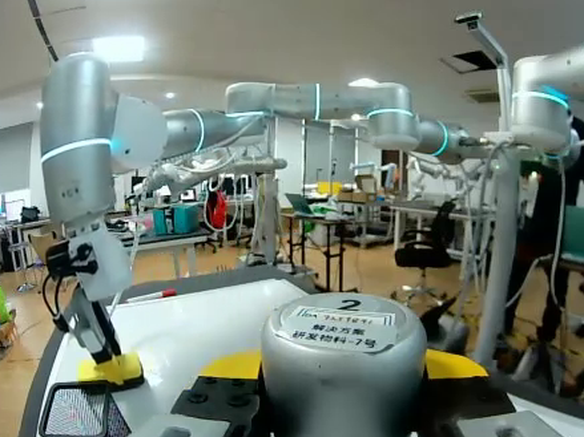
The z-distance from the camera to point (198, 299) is 64.6 cm.
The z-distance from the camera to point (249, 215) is 489.4 cm.
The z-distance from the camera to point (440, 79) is 320.3 cm.
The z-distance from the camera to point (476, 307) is 196.2 cm.
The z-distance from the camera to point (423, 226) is 384.0 cm.
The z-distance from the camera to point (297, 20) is 226.8 cm.
